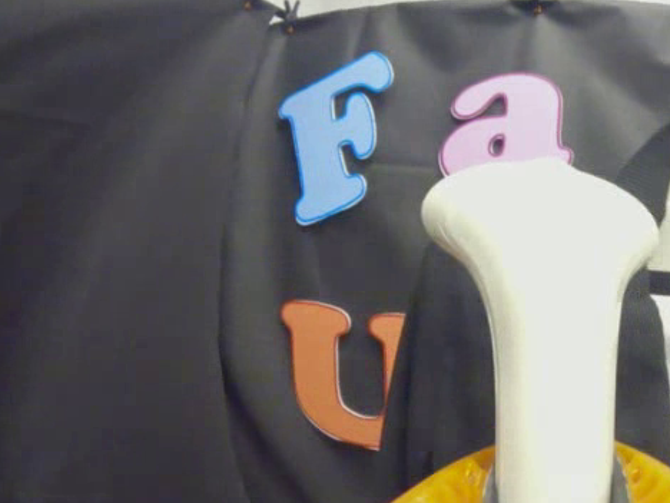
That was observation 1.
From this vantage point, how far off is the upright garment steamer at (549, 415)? 97 millimeters
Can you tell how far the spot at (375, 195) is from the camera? 762 millimeters
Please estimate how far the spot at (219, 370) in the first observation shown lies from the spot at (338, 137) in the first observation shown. 526 millimeters
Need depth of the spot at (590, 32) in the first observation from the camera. 634 millimeters
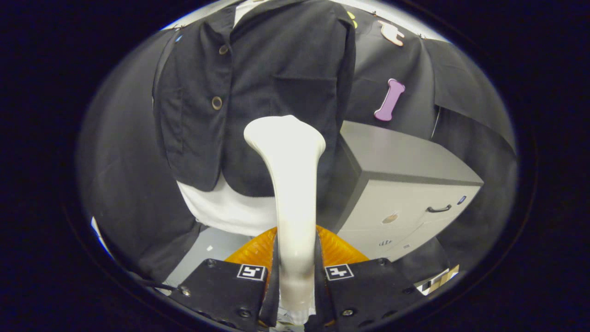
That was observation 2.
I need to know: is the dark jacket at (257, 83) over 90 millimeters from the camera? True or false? True
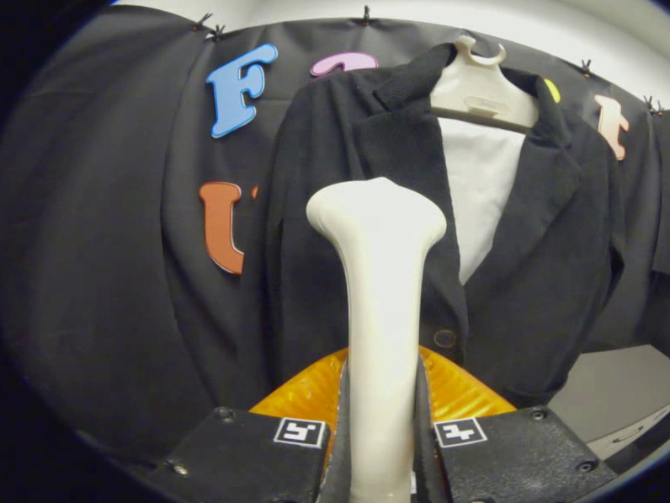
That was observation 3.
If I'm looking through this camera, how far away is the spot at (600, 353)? 365 millimeters
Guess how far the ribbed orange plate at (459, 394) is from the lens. 83 millimeters
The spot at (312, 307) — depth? 220 millimeters
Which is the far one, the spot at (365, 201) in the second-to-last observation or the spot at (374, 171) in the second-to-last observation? The spot at (365, 201) in the second-to-last observation
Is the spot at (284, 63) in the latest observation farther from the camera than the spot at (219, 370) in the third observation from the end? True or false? False
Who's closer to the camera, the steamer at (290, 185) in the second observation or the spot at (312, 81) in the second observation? The steamer at (290, 185) in the second observation
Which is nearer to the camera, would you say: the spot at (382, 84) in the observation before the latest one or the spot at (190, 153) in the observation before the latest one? The spot at (190, 153) in the observation before the latest one
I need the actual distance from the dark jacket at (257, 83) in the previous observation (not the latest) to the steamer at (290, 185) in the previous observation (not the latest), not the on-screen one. 178 millimeters
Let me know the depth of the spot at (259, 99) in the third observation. 623 millimeters
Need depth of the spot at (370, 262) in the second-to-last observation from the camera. 61 millimeters
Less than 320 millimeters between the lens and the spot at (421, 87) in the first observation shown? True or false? False
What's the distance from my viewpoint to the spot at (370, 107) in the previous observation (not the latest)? 655 millimeters
